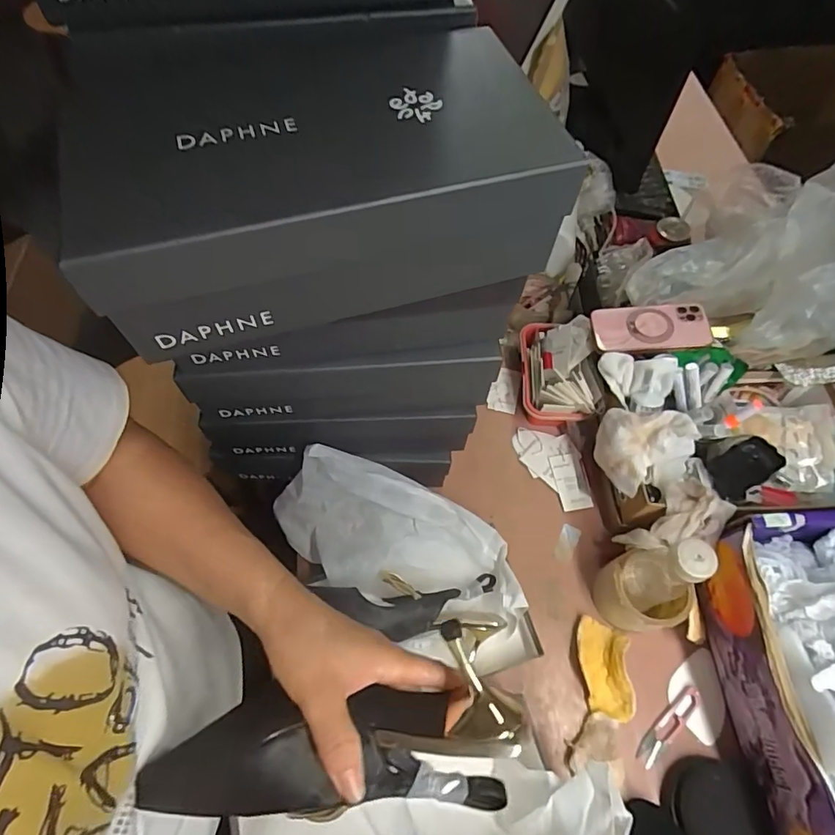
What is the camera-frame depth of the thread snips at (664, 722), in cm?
57.3
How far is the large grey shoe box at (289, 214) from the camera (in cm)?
36.3
